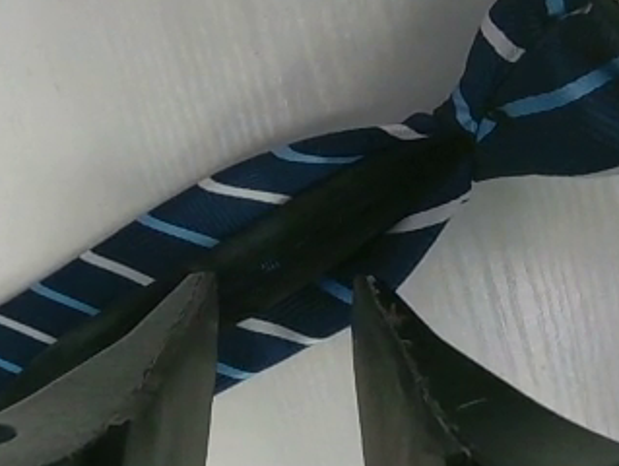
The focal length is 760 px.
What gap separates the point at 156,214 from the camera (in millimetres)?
207

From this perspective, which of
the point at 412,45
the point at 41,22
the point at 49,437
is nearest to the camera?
the point at 49,437

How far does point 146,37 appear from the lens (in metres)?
0.20

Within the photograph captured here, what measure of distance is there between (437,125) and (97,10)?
0.321 ft

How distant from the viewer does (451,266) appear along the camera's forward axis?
19.4 centimetres

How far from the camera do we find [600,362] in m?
0.19

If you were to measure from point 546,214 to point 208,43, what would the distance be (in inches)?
3.72

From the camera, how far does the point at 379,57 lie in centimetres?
18.3

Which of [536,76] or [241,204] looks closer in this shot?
[536,76]

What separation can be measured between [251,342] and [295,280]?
0.085 feet

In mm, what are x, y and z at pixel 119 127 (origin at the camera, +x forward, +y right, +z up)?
(213, -54, 31)

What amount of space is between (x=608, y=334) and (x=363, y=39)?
0.09m

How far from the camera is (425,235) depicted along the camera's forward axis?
0.18 m

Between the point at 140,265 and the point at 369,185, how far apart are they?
0.07 metres

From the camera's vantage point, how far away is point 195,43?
0.649 feet

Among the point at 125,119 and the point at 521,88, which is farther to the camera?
the point at 125,119

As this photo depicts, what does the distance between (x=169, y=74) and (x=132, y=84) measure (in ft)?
0.04

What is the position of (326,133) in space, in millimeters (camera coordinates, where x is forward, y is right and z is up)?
(193, 4, 26)

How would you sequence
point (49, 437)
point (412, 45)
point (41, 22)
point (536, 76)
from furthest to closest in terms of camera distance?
point (41, 22) → point (412, 45) → point (536, 76) → point (49, 437)

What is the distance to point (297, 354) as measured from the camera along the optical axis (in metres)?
0.22

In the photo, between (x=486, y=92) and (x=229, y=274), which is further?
(x=229, y=274)

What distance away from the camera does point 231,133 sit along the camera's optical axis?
0.20 metres

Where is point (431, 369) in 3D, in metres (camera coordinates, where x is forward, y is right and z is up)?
(0.106, 0.017, -0.019)
